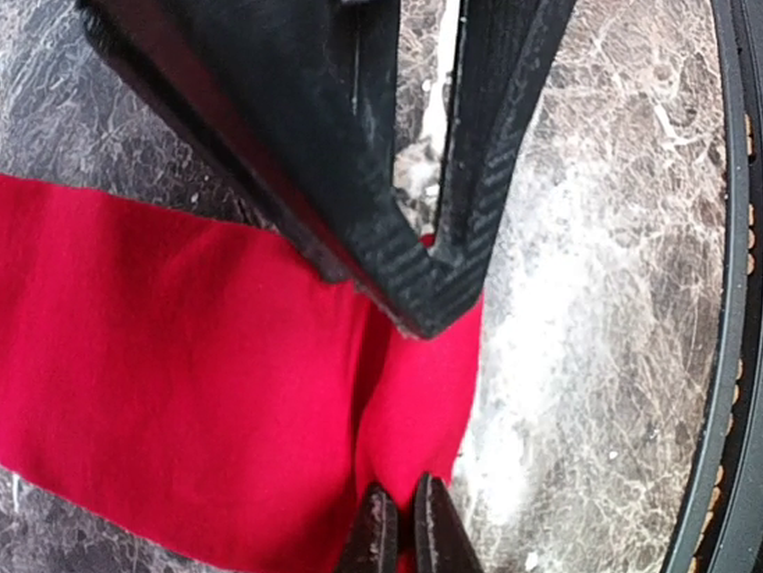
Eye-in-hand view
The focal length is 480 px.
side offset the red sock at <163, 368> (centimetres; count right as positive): -5.6
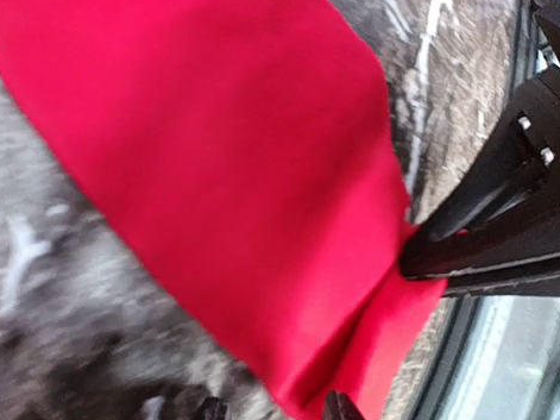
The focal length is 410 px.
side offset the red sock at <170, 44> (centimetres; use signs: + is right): -2.2
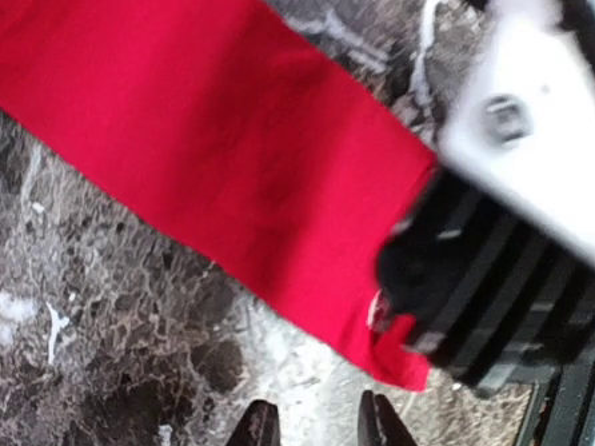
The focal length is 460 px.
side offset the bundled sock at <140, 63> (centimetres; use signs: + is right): -5.5
